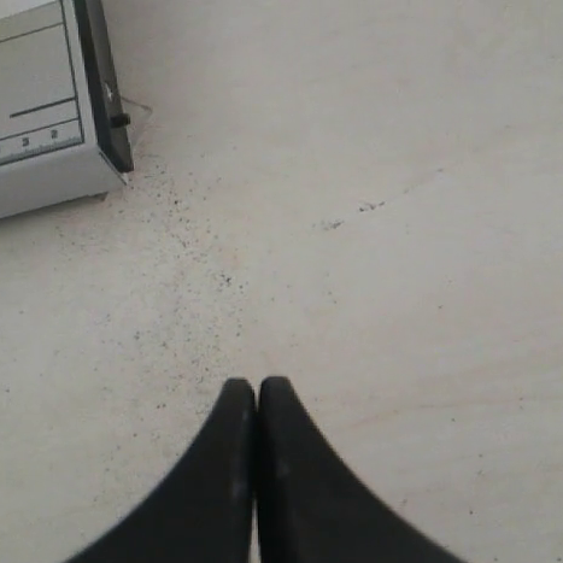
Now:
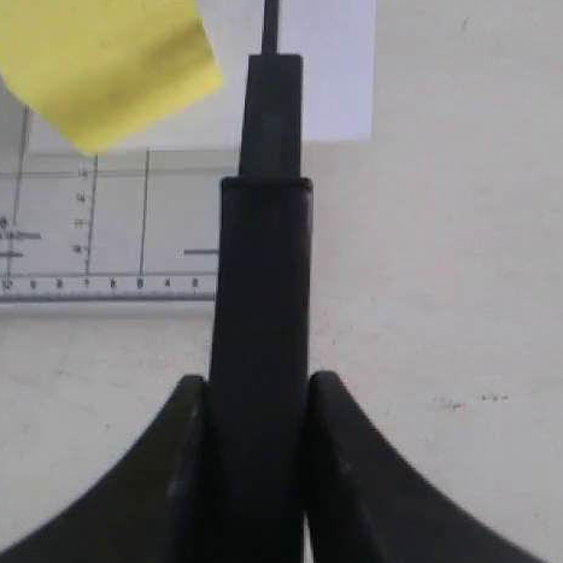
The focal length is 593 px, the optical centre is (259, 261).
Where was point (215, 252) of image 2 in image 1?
[42, 107]
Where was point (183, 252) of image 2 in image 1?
[10, 116]
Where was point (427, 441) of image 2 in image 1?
[315, 266]
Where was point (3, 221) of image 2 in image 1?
out of view
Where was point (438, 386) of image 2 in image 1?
[315, 211]
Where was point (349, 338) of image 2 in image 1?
[218, 189]
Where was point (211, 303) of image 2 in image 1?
[47, 156]
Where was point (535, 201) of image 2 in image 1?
[374, 19]
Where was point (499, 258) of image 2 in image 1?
[350, 78]
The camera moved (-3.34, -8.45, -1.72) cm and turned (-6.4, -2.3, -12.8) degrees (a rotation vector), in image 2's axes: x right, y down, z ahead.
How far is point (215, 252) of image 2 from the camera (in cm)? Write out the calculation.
In image 1: (42, 107)
Lens distortion: small
Corrected for the turn = (42, 107) rotated by (6.4, 2.3, 12.8) degrees = (108, -7)
Disparity in y = -7 - 252 = -259 px
Pixels from centre = -7 - 261 = -268 px
Depth = (focal length · move down - pixels from centre · move ahead) / disparity = (593 · (-8.45) - (-268) · (-1.72)) / (-259) = (-5010.85 - 460.96) / (-259) = -5471.81 / (-259) = 21.1 cm
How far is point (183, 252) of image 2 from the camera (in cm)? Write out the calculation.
In image 1: (10, 116)
Lens distortion: small
Corrected for the turn = (10, 116) rotated by (6.4, 2.3, 12.8) degrees = (75, -4)
Disparity in y = -4 - 252 = -256 px
Pixels from centre = -4 - 261 = -265 px
Depth = (focal length · move down - pixels from centre · move ahead) / disparity = (593 · (-8.45) - (-265) · (-1.72)) / (-256) = (-5010.85 - 455.8) / (-256) = -5466.65 / (-256) = 21.4 cm
